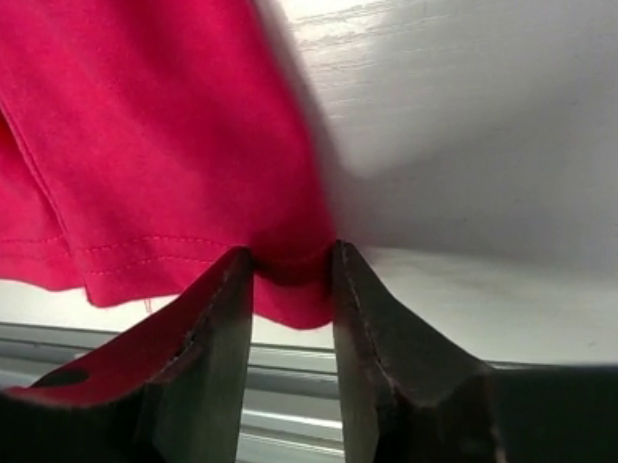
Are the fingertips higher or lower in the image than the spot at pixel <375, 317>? Higher
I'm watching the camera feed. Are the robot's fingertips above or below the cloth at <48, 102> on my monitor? Below
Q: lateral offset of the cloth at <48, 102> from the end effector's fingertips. Left by 6.1 centimetres
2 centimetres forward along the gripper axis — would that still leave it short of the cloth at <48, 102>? Yes
